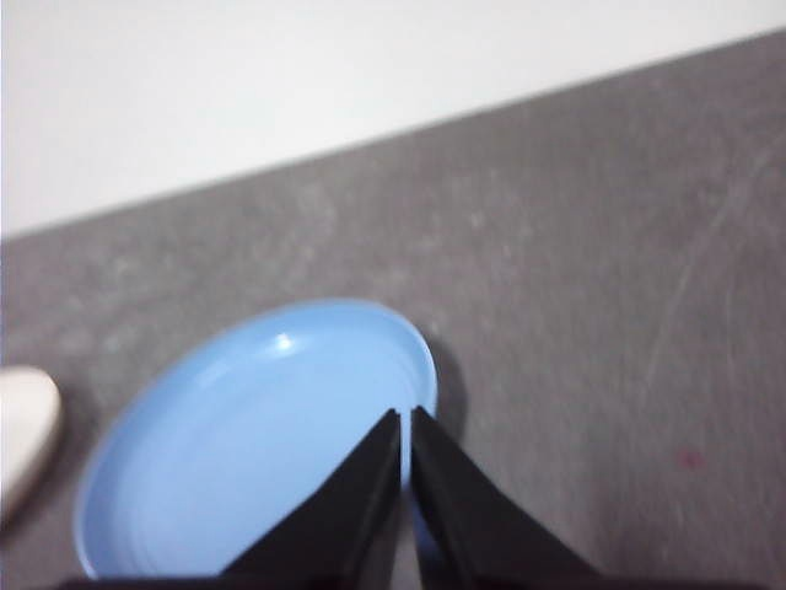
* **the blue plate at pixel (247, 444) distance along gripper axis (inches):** 6.2
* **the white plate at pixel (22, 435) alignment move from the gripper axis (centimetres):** left by 26.1, down by 15.7
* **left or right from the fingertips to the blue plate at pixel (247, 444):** left
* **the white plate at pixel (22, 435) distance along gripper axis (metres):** 0.216
